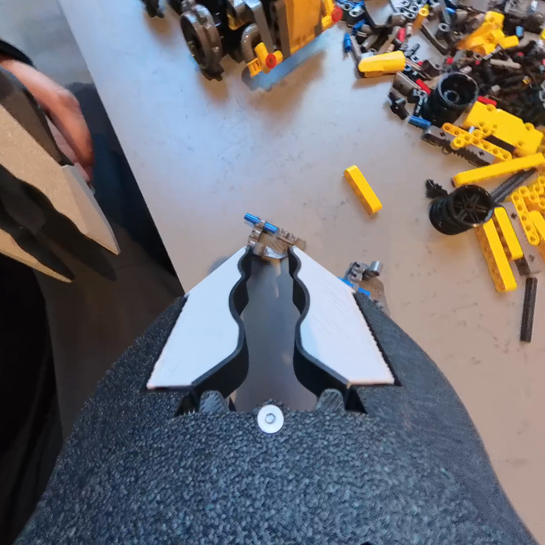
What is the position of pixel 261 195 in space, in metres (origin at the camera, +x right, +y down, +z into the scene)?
(-0.008, -0.059, 0.175)

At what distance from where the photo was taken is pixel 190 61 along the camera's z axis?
19.2cm

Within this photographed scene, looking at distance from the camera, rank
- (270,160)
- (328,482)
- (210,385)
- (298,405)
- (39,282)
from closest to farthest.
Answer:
(328,482), (210,385), (298,405), (270,160), (39,282)

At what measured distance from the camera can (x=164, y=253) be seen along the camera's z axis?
28.2cm

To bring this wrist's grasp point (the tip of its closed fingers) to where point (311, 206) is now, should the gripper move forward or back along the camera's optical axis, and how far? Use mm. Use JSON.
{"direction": "forward", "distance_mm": 22}

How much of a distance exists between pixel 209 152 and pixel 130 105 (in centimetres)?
7.7

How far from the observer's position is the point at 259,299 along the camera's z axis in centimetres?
16.3

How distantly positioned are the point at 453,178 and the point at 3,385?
0.396m

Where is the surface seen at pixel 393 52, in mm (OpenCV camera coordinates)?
(99, -179, 186)

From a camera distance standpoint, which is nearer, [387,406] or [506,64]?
[387,406]

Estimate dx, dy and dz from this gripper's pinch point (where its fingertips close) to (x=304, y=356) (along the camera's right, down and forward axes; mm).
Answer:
(10, 40, -82)

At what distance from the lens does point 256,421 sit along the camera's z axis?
0.169ft

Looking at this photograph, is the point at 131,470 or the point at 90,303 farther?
the point at 90,303

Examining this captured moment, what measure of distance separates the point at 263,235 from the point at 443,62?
0.680ft

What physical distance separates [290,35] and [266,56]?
21mm

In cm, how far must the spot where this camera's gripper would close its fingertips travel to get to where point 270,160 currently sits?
7.9

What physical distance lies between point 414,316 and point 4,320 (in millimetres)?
335

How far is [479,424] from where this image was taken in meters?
0.151

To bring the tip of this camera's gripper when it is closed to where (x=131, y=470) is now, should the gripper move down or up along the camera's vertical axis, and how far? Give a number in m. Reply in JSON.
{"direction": "down", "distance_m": 0.052}

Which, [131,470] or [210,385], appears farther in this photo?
[210,385]

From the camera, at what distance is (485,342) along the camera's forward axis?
159 mm

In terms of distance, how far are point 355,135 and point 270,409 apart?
0.668 feet

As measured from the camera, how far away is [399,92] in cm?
19.0

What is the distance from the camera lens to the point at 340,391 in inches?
2.50

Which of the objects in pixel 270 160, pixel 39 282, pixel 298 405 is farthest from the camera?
pixel 39 282

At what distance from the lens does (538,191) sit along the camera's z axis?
0.171 meters

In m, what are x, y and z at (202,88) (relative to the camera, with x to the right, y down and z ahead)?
(-0.058, -0.151, 0.188)
